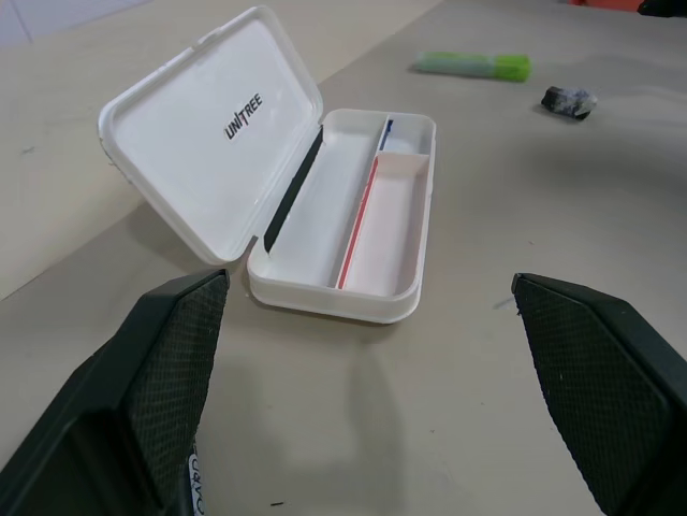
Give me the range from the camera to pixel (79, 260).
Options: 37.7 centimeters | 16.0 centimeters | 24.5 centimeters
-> 24.5 centimeters
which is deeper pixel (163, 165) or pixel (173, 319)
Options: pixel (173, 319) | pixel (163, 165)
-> pixel (163, 165)
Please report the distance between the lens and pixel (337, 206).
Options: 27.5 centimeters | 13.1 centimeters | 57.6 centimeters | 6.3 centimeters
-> 27.5 centimeters
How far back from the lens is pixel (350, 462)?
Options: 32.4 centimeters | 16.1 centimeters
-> 16.1 centimeters
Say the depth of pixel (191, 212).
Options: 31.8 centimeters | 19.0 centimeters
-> 19.0 centimeters
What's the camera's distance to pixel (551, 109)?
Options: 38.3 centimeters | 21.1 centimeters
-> 38.3 centimeters
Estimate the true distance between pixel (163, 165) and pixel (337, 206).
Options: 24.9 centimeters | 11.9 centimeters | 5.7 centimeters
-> 11.9 centimeters
